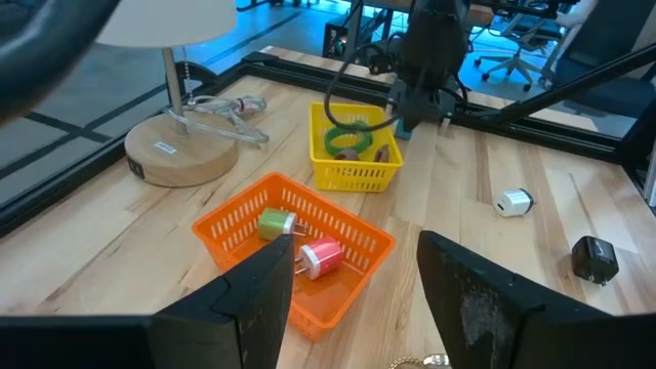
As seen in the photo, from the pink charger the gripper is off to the right.
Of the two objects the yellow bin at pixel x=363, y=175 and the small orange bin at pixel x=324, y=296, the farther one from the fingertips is the yellow bin.
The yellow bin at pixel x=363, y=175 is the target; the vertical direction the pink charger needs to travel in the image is up.
